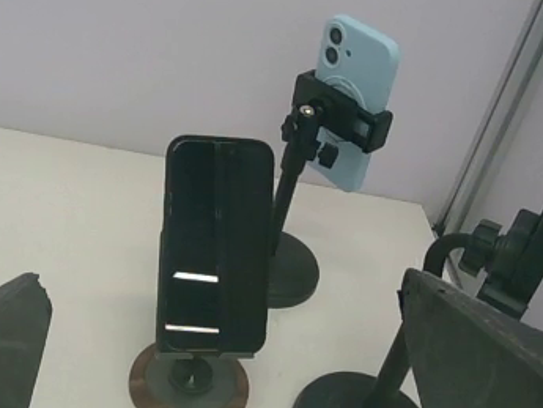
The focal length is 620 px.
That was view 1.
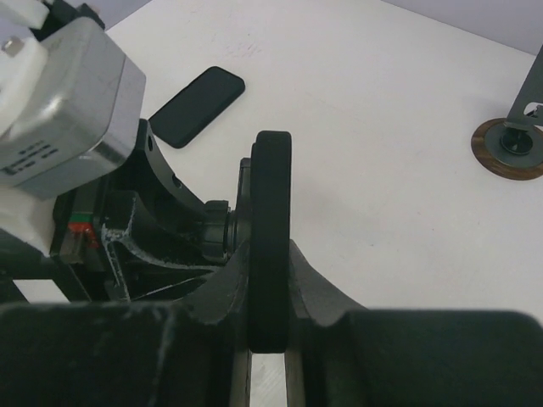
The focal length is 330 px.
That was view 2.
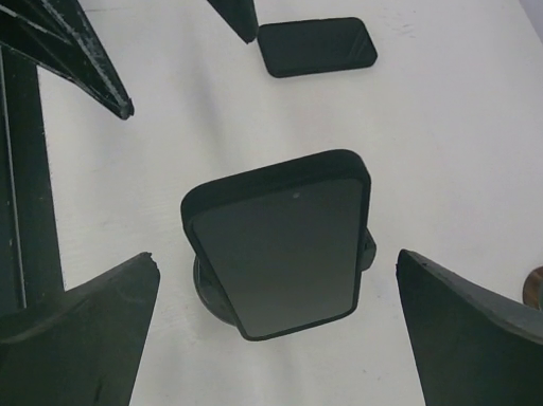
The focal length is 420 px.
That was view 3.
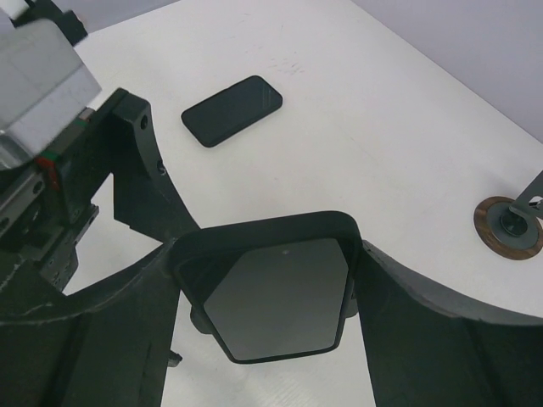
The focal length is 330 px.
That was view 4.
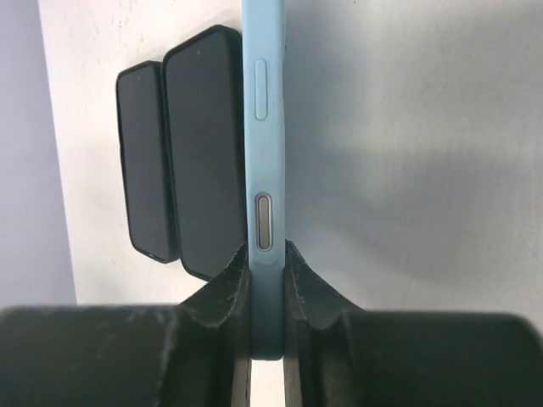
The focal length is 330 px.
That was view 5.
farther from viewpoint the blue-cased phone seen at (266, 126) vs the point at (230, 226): the point at (230, 226)
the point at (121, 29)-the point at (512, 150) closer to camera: the point at (512, 150)
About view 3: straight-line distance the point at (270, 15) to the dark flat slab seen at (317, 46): 75 mm
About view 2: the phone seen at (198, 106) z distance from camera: 486 mm
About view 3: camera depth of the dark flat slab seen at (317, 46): 528 mm
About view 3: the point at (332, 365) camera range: 398 mm
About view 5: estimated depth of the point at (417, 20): 118 mm
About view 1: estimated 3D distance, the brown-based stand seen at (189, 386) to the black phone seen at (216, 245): 114 mm
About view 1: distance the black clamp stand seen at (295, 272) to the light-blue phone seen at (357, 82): 191 mm
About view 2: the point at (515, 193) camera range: 386 mm
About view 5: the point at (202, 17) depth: 200 mm
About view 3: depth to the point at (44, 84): 447 mm
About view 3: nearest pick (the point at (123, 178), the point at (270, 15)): the point at (123, 178)
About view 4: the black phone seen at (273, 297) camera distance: 145 mm
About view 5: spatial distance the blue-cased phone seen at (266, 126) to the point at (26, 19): 579 mm
